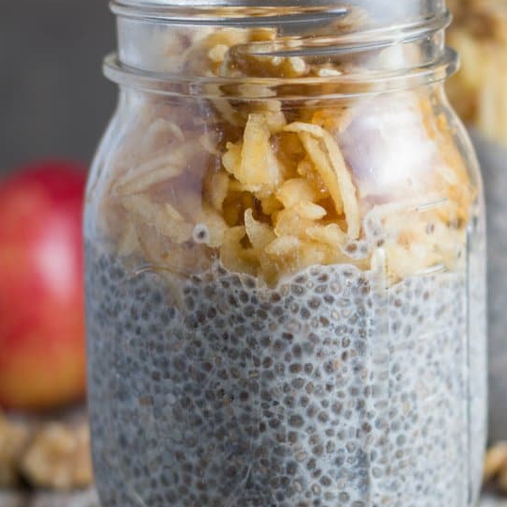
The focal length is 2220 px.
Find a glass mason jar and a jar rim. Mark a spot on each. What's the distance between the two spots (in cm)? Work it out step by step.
Glass mason jar: pixel (284, 287), depth ~ 43.5 cm
Jar rim: pixel (291, 19), depth ~ 43.3 cm
Offset across the image ~ 5.2 cm
Depth offset = 43.5 - 43.3 = 0.2 cm
Distance = sqrt(offset across the image**2 + depth offset**2) = sqrt(5.2**2 + 0.2**2) = 5.2 cm
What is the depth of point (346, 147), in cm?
43.8
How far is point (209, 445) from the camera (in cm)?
44.4
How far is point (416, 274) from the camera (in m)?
0.446
